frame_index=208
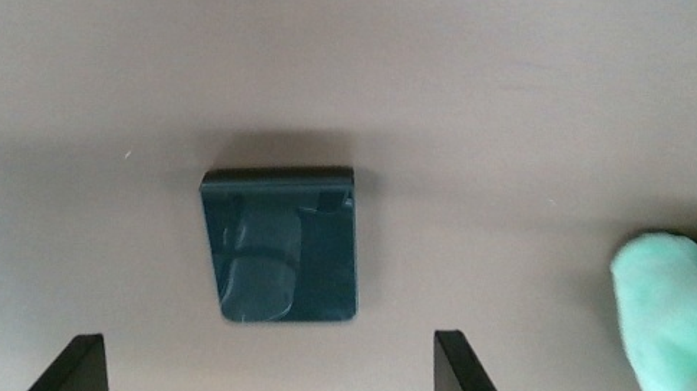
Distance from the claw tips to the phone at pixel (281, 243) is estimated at 98 mm.
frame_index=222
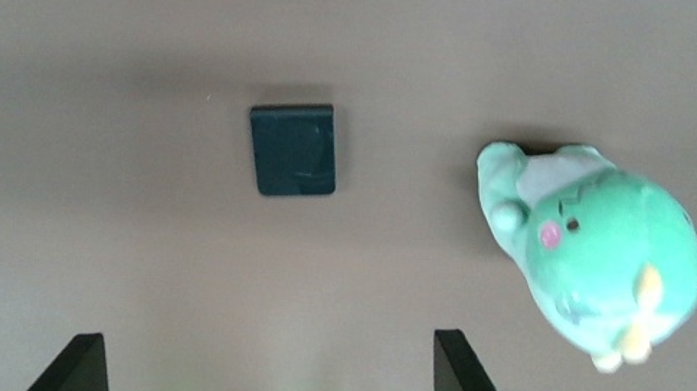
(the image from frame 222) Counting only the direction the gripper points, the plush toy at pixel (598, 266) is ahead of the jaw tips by 161 mm.
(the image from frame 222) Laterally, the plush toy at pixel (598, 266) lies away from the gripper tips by 186 mm to the right.
